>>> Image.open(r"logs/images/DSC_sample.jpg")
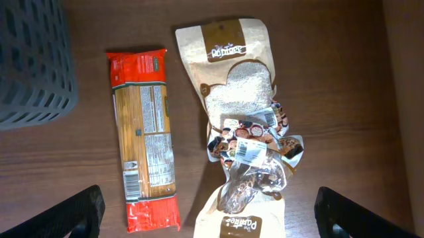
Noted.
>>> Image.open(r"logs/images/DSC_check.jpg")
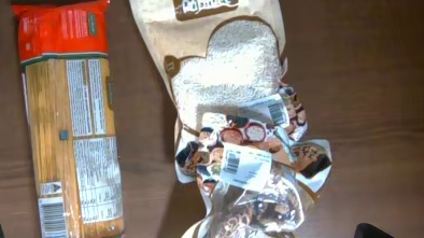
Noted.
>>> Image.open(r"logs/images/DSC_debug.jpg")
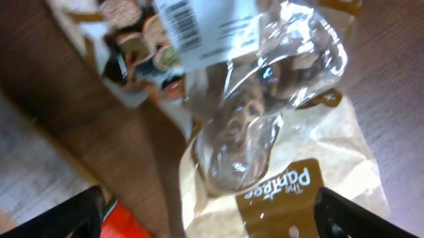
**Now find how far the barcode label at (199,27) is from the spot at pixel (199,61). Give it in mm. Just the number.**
17

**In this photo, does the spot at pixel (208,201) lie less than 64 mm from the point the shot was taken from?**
nope

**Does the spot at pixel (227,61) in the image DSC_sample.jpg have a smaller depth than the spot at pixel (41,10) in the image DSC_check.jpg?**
nope

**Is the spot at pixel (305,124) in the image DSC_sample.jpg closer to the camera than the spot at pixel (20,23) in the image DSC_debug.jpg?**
nope

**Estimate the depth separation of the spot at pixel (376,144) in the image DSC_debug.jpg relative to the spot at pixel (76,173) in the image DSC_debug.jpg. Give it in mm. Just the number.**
42

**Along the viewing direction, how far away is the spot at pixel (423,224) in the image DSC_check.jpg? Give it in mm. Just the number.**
440

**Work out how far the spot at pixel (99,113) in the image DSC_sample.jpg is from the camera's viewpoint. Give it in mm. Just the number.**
362

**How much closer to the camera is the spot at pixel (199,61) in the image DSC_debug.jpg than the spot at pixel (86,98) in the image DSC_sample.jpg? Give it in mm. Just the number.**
245

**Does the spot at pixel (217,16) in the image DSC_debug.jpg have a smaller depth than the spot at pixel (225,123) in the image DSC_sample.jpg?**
yep

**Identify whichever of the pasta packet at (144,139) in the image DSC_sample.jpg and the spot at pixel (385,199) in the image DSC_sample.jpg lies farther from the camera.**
spot at pixel (385,199) in the image DSC_sample.jpg

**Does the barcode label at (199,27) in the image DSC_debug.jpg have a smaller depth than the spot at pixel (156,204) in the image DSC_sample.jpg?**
yep

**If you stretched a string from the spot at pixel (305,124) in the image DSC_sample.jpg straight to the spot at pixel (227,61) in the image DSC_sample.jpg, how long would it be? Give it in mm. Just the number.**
189

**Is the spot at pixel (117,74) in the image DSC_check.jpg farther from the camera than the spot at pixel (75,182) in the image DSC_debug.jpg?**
yep

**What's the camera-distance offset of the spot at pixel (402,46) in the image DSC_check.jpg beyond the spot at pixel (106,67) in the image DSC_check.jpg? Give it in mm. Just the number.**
98

